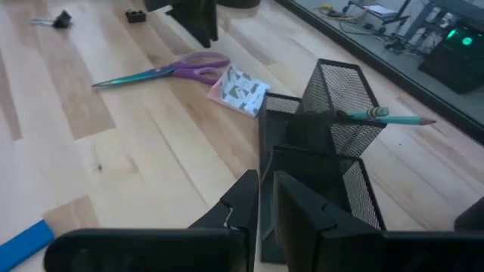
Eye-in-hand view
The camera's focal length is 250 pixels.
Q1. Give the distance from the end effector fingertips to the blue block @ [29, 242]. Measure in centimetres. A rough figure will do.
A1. My estimate: 22 cm.

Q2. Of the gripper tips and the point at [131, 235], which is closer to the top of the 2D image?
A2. The gripper tips are nearer the top of the 2D image than the point at [131, 235].

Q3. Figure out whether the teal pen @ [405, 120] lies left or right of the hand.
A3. Should be right.

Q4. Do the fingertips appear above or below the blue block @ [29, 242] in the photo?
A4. The fingertips appear above the blue block @ [29, 242] in the photo.

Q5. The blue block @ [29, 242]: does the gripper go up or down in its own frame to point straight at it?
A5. Move the gripper down.

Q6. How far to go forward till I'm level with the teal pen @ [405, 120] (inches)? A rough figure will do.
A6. It's 4 in.

